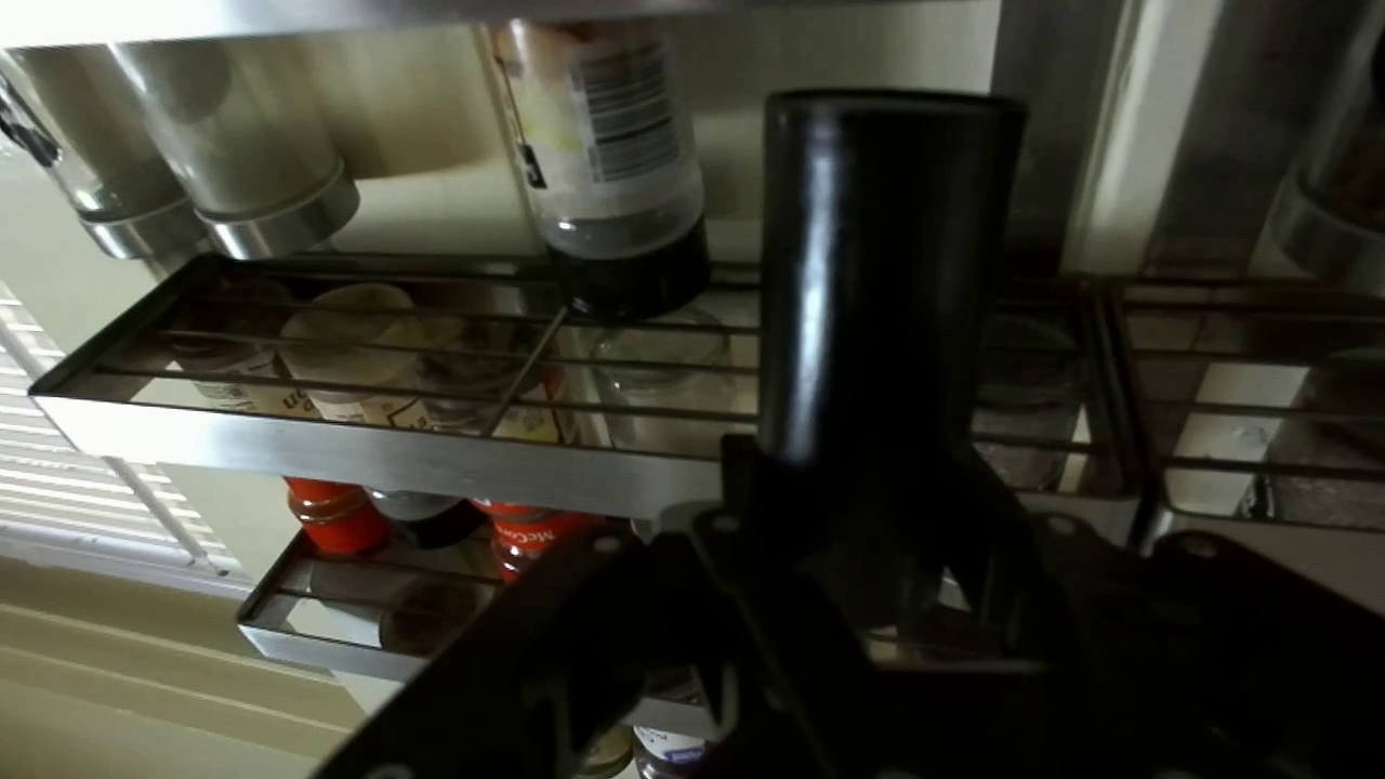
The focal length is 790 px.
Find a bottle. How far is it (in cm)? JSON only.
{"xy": [584, 74], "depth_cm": 16.8}
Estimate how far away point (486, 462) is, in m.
0.207
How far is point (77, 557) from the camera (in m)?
0.743
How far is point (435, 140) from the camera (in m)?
0.246
